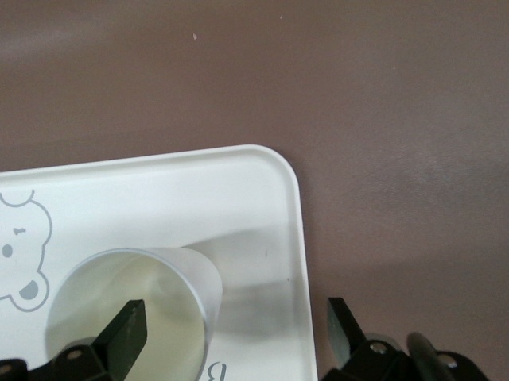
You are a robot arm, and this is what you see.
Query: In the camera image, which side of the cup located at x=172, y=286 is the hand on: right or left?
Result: Right.
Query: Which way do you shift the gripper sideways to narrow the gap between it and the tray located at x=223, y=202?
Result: Left.
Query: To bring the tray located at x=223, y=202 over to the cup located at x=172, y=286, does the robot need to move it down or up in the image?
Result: Down.
